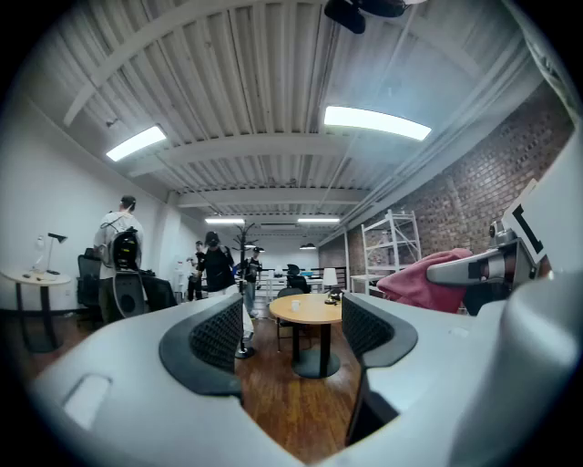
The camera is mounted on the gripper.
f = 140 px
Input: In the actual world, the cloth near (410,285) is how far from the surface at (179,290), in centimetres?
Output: About 422.1 cm, straight-line.
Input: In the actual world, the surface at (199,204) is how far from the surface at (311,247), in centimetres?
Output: About 320.3 cm, straight-line.
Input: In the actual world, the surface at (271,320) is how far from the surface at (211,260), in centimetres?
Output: About 161.9 cm, straight-line.
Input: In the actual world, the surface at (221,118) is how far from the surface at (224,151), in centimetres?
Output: About 46.9 cm, straight-line.
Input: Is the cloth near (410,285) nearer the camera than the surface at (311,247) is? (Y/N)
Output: Y.
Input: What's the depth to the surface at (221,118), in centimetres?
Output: 134.2 cm.
